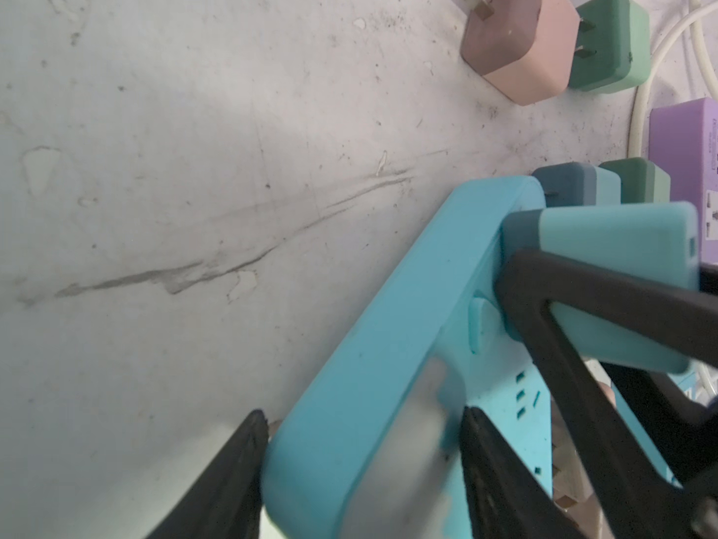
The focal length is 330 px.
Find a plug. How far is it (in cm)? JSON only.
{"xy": [520, 34], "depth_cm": 13.3}
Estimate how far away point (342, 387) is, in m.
0.09
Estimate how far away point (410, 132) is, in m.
0.14
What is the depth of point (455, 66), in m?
0.15
